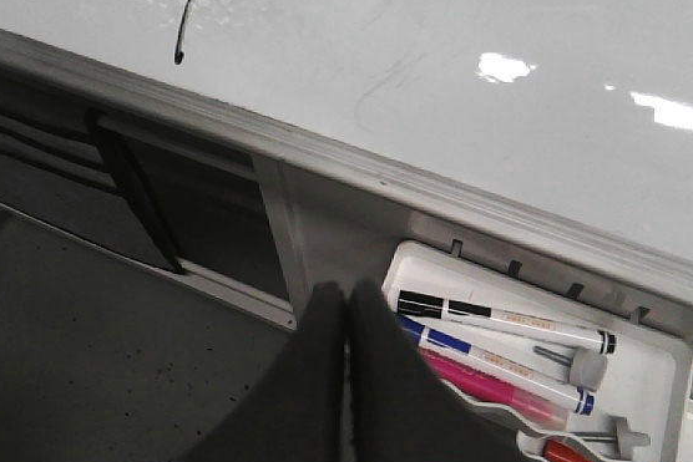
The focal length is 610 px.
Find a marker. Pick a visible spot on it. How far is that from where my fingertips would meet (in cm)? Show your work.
Where the fingertips would meet: pixel (352, 324), depth ≈ 11.7 cm
Marker: pixel (411, 303), depth ≈ 42.4 cm
Ahead = object depth - fingertip depth = 42.4 - 11.7 = 30.7 cm
Right of the fingertips ≈ 4.3 cm
Down from the fingertips ≈ 6.8 cm
Straight-line distance = √(ahead² + right² + down²) = √(30.7² + 4.3² + 6.8²) = 31.7 cm
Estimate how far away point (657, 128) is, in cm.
26.0
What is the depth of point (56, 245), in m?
1.245
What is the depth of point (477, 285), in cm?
42.7
